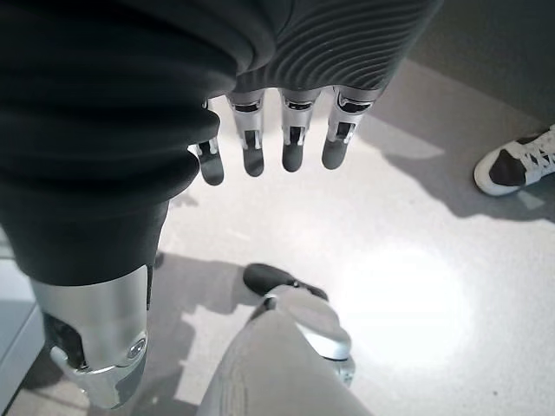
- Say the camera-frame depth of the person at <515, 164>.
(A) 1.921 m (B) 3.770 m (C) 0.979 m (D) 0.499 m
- D
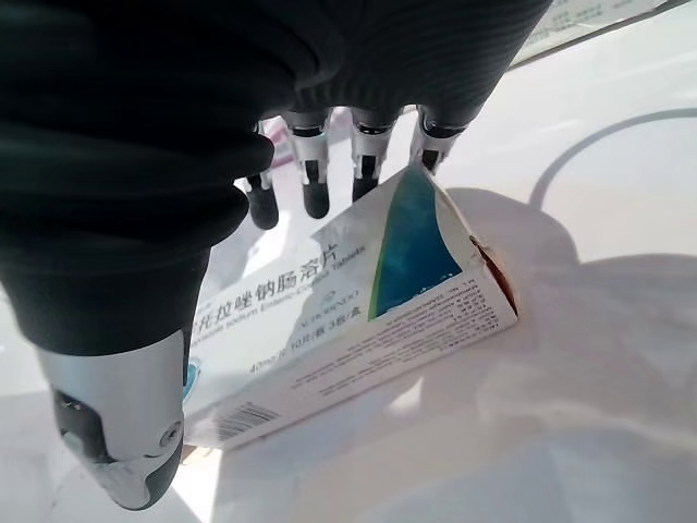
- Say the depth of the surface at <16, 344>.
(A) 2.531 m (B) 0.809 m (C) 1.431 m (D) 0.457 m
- D
